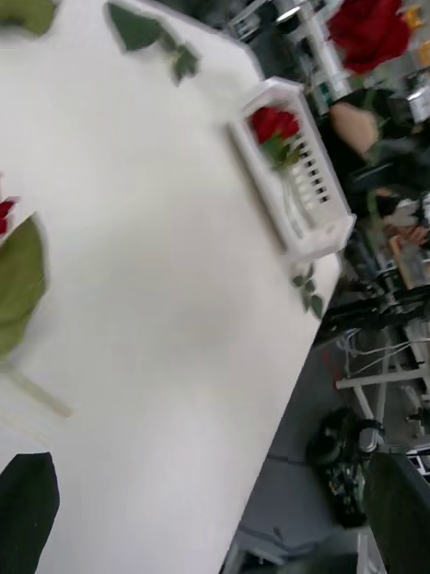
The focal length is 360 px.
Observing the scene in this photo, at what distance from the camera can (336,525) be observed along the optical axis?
2.192 m

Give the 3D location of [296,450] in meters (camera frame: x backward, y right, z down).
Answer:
(-2.093, 0.474, 0.947)

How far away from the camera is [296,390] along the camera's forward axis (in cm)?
231.0

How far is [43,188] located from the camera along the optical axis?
34.8 centimetres

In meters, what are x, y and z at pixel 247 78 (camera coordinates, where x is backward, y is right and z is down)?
(-0.953, 0.086, -0.556)

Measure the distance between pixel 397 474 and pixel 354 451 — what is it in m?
2.548

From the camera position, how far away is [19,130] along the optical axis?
34.4 cm

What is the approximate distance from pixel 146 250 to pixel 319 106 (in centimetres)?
546.4

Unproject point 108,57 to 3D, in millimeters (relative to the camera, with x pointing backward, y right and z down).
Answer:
(-491, -148, -317)

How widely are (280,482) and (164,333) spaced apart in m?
1.779

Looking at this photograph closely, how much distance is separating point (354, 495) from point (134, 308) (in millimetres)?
2277

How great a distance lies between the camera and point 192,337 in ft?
1.526

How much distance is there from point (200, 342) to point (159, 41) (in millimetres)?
526

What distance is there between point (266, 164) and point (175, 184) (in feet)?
1.238

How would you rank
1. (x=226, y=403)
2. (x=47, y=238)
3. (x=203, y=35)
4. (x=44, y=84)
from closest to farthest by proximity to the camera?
1. (x=47, y=238)
2. (x=44, y=84)
3. (x=226, y=403)
4. (x=203, y=35)

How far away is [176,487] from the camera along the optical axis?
0.374 metres

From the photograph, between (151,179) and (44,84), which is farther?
(151,179)

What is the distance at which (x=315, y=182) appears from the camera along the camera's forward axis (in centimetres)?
94.1

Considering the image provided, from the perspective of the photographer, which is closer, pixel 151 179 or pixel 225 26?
pixel 151 179

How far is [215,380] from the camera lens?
0.478m

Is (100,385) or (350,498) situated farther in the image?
(350,498)

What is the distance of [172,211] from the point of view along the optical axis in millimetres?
509

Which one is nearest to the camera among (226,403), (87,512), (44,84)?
(87,512)
